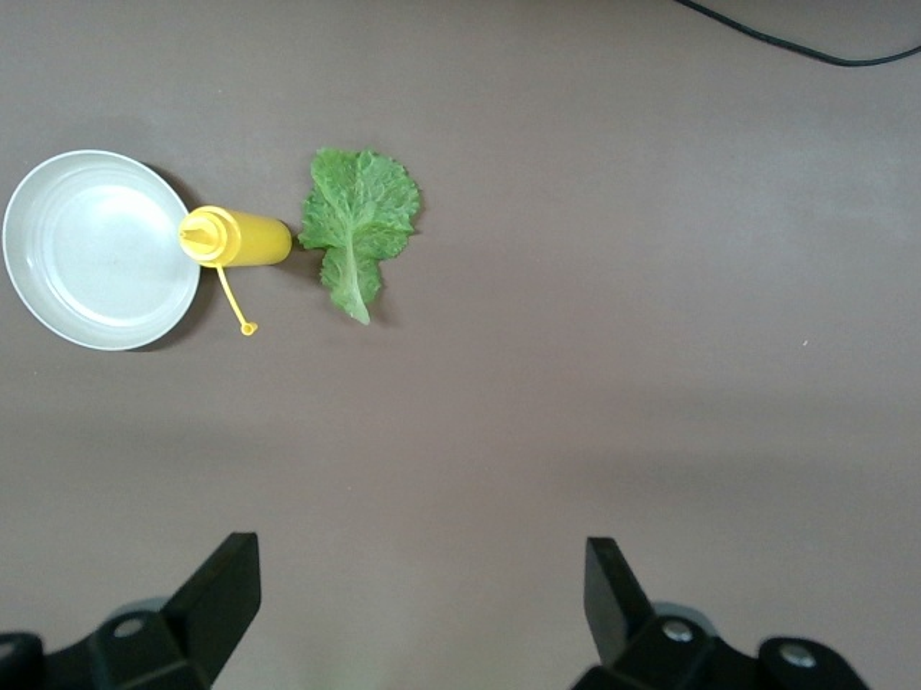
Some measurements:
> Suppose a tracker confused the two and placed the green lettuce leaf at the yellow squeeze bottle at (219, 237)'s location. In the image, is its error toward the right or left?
left
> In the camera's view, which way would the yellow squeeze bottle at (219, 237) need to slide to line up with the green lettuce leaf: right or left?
right
